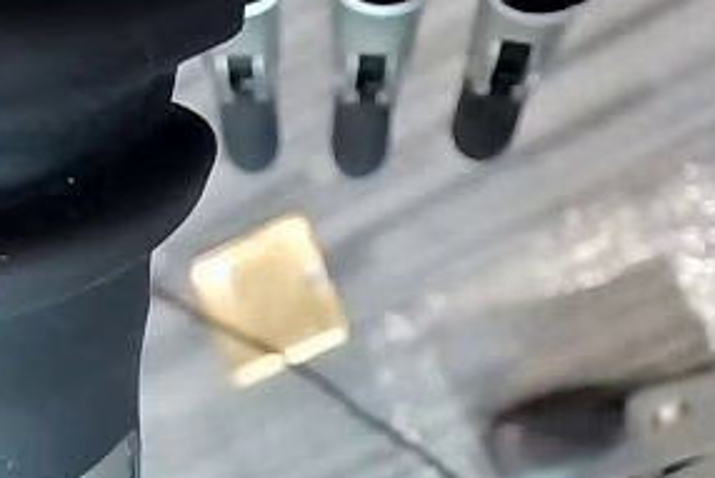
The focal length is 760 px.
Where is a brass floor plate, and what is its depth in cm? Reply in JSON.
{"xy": [261, 284], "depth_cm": 69.2}
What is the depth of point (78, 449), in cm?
6.7
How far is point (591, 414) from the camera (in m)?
0.618
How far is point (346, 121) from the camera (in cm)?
15.4
